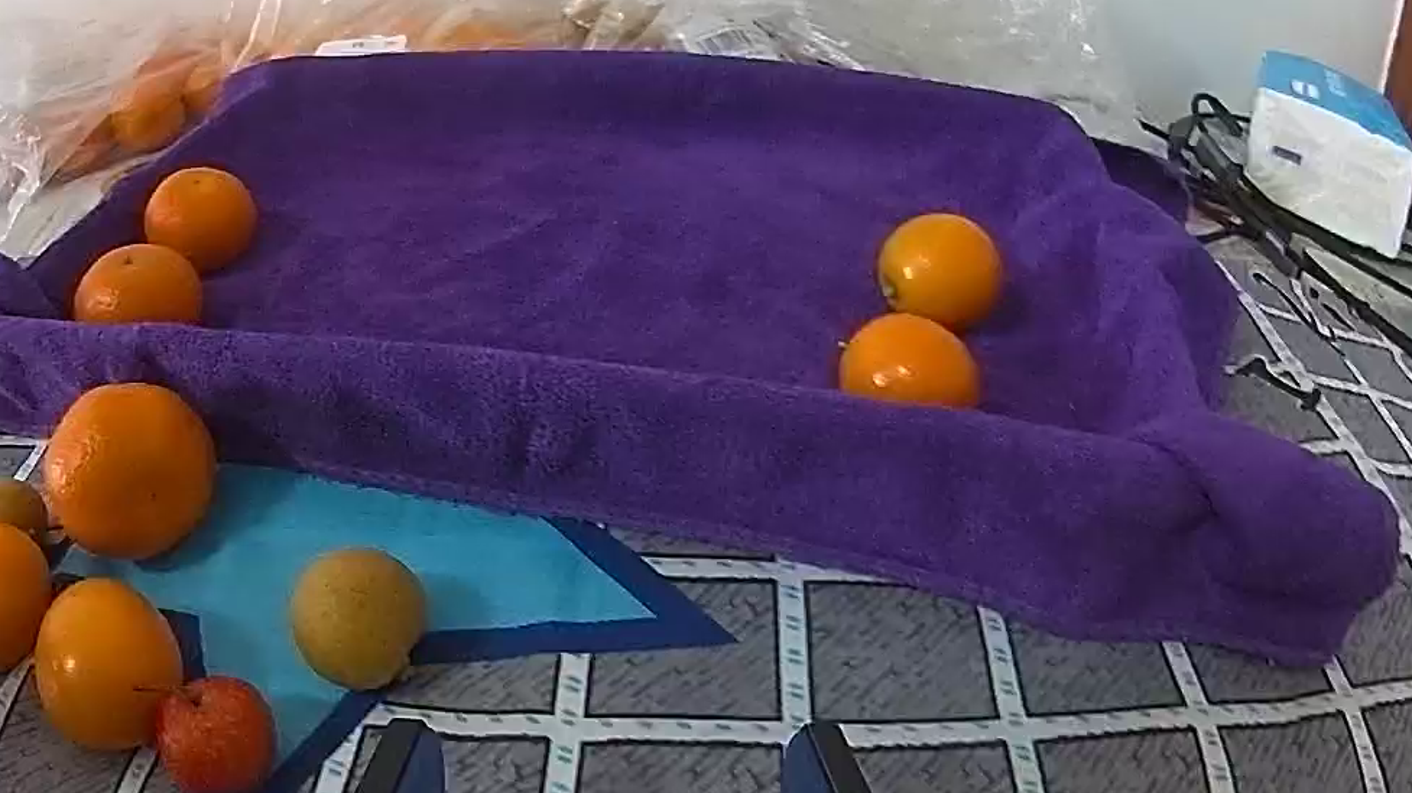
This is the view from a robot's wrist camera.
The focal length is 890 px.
Please tell me whether the small red fruit near x=217, y=734 or the large orange is farther from the camera.
The more distant is the large orange.
will need to grip the yellow-green round fruit near x=359, y=616, how wide is it
No need to be exact.
0.03 m wide.
closest to cam between the yellow-green round fruit near x=359, y=616 and the purple towel?
the yellow-green round fruit
